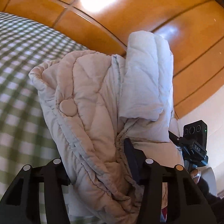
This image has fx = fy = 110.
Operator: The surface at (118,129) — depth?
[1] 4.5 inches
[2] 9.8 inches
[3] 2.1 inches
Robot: 1
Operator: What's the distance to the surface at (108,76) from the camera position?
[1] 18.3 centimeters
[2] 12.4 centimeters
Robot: 2
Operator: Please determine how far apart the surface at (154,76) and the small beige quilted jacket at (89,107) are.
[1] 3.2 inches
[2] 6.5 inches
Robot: 1
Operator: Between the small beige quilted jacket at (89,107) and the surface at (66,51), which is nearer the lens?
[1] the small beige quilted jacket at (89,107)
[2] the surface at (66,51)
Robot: 1
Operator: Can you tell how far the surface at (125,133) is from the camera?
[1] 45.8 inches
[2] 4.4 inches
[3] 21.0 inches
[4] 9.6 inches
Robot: 2
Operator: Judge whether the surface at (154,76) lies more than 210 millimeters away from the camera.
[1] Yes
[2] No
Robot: 2
